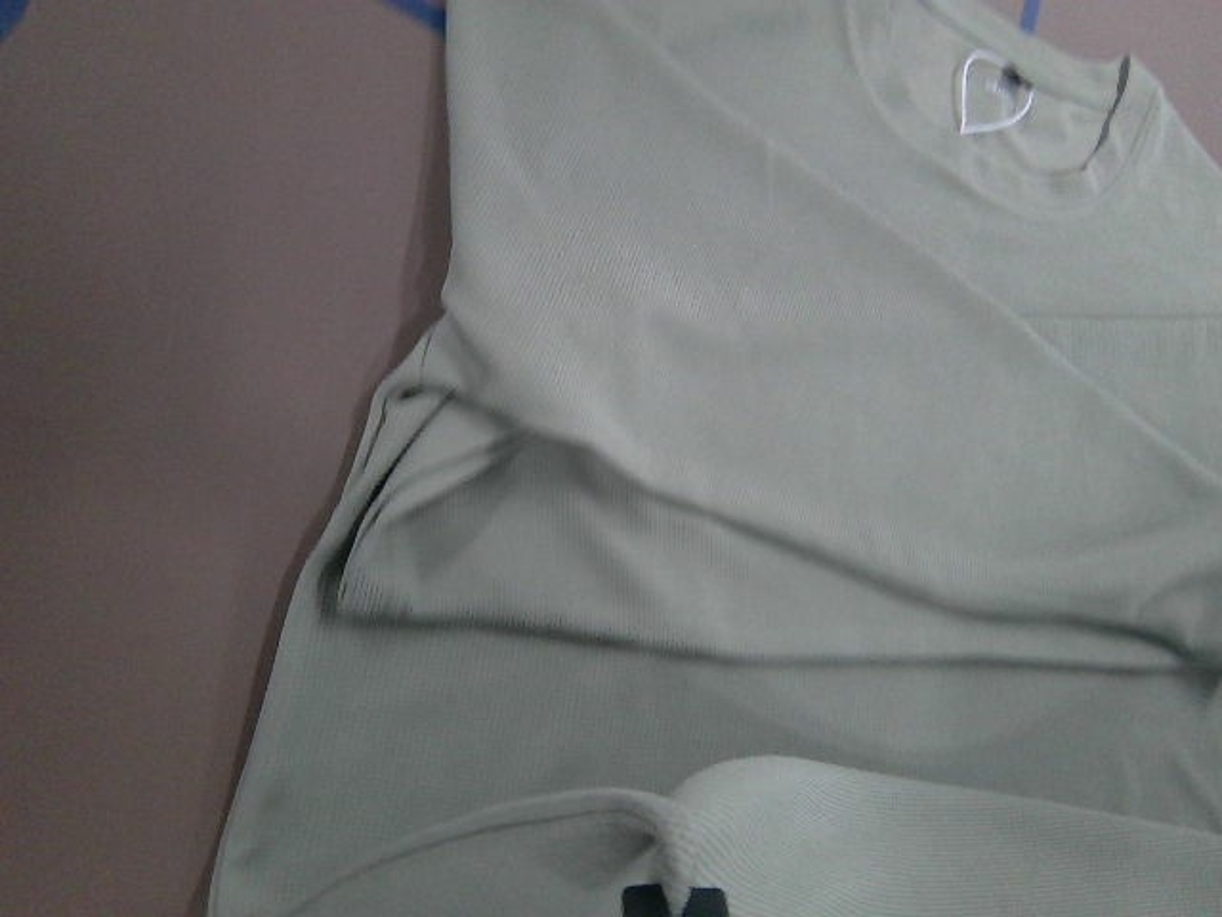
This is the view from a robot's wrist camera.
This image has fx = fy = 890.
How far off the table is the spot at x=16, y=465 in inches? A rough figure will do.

0

